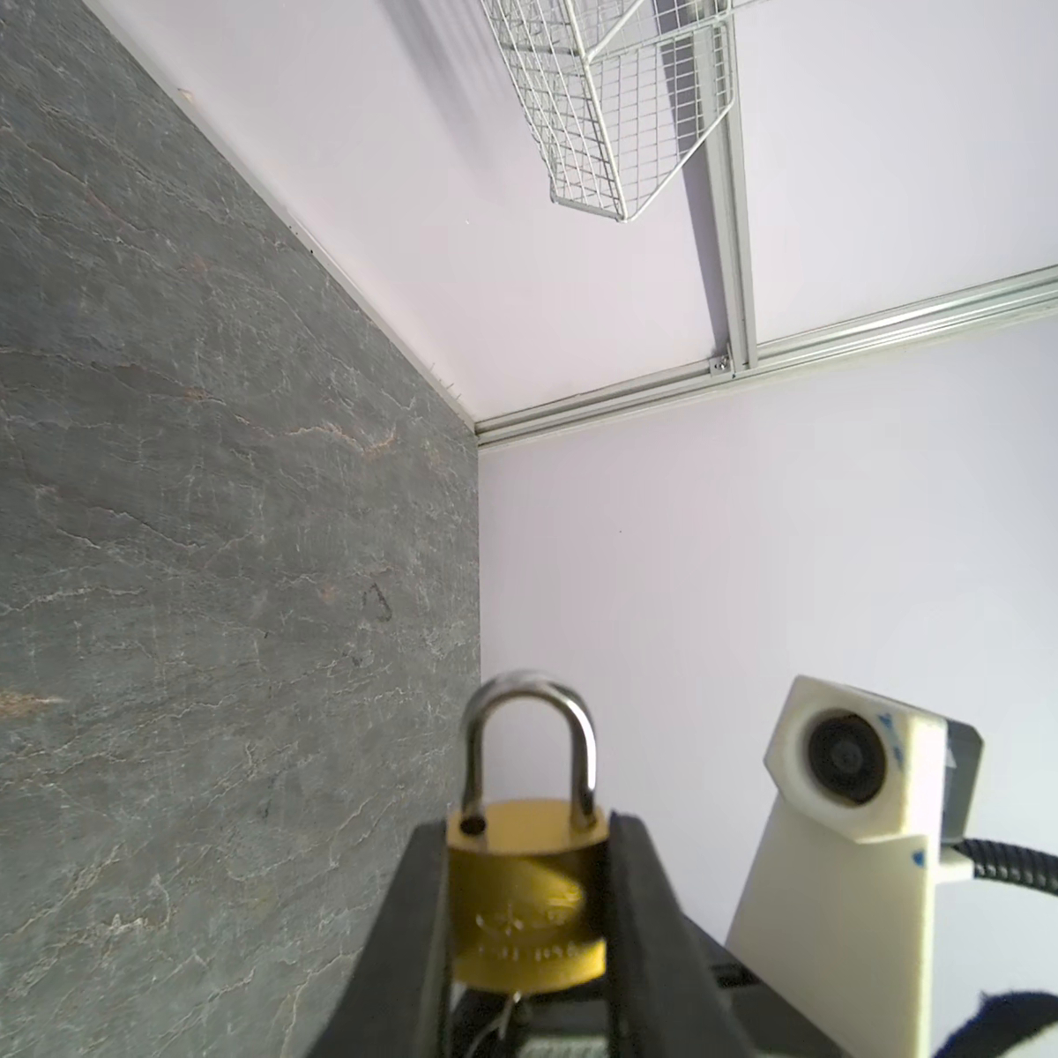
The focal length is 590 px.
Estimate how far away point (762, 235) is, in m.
0.619
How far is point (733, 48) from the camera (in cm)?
43.8
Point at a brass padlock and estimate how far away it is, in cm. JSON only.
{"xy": [525, 850], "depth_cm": 8.3}
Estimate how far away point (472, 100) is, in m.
0.503
